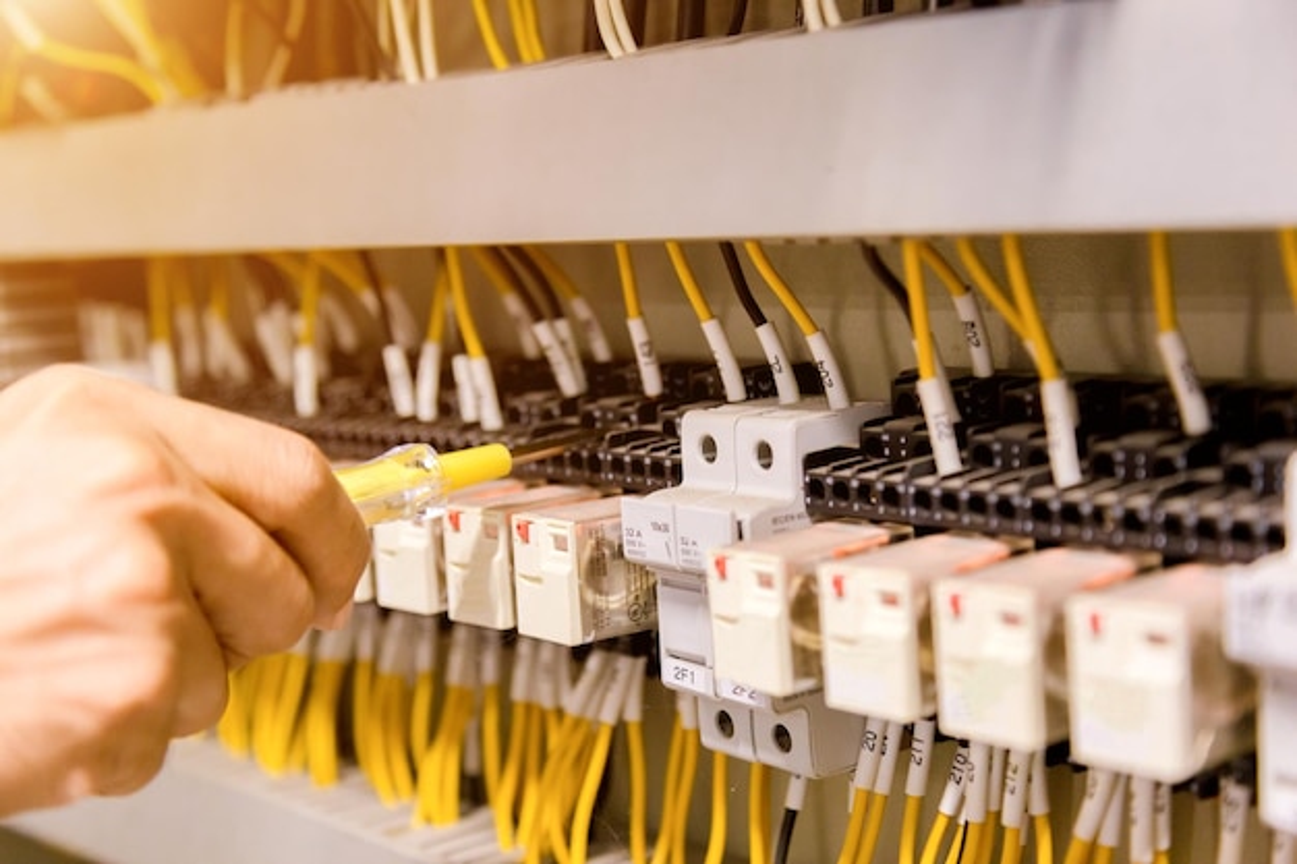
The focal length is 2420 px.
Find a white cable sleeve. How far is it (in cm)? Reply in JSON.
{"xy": [1059, 432], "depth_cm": 47.3}
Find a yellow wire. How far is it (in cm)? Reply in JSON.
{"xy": [1028, 309], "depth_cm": 48.4}
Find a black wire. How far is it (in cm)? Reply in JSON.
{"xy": [742, 284], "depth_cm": 55.0}
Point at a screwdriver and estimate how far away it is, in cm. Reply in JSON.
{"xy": [427, 477], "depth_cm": 51.8}
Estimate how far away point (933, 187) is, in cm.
44.6
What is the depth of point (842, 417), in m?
0.523
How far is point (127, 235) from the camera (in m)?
0.637
